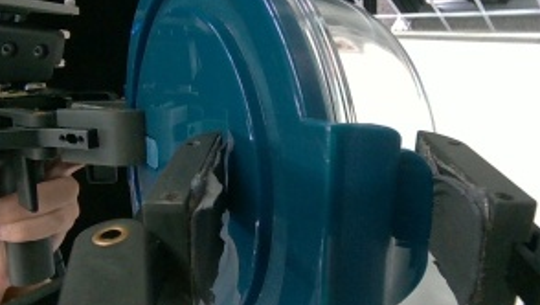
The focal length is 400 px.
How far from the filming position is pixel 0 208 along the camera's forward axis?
23.0 centimetres

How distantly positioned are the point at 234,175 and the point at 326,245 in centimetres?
3.3

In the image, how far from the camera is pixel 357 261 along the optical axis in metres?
0.072

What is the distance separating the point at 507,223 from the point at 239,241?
2.26 inches

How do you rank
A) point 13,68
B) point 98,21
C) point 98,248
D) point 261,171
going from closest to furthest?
point 98,248, point 261,171, point 13,68, point 98,21

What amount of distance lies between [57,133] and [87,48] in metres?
0.982

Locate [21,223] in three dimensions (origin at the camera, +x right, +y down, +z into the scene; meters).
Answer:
(-0.144, 0.041, 0.238)

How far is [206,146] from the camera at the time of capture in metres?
0.091

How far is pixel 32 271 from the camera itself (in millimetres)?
257

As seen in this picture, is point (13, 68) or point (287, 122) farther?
point (13, 68)

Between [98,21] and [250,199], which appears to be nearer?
[250,199]

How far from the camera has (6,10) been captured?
23.4 cm

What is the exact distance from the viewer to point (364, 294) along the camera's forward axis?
0.074 metres

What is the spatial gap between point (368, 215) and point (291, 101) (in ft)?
0.084

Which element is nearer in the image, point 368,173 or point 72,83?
point 368,173

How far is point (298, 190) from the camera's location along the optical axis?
0.250 ft

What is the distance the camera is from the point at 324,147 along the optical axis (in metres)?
0.068

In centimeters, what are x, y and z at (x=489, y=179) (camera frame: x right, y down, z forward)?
(4.0, 0.5, 7.2)

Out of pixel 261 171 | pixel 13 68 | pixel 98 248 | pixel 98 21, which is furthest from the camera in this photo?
pixel 98 21

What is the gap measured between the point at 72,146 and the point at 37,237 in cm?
11.0

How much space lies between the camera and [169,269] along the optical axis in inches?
2.76

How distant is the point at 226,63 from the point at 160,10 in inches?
3.23

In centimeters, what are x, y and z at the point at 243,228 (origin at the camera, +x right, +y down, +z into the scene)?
(-0.6, 1.8, 9.5)
